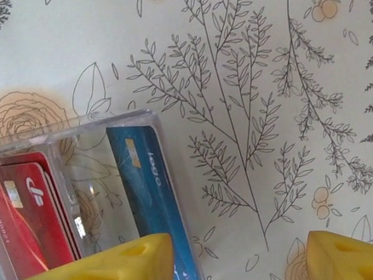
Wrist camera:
Q1. Which direction and how far sideways to align the fingertips with the cards at [25, 211] (cm)? Return JSON. Use signs: + is right.
A1. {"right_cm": -7.9}

Q2. find the forward offset of the cards at [25, 211] from the fingertips along the tool axis
Measure in cm. Return JSON.
A2. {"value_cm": 2.7}

